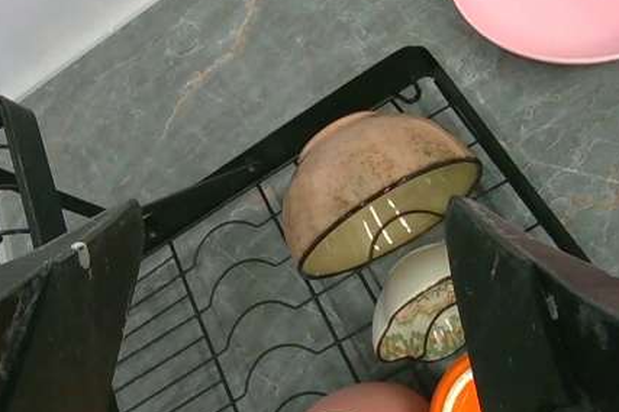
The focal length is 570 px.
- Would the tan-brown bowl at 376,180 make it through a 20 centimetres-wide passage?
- yes
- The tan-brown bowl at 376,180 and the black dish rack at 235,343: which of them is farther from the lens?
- the black dish rack
